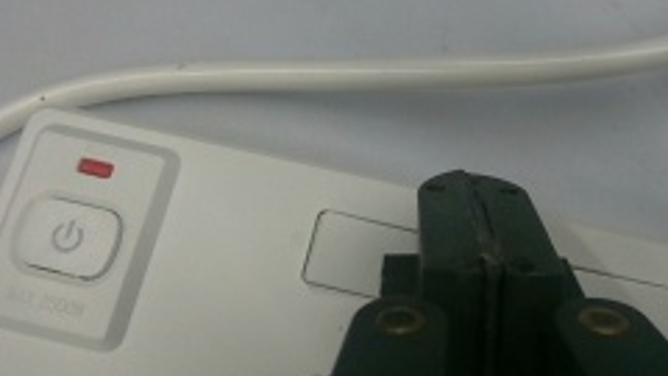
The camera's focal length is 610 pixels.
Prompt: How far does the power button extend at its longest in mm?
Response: 19

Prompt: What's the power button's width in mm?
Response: 14

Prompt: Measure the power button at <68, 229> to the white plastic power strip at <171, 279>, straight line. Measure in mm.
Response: 21

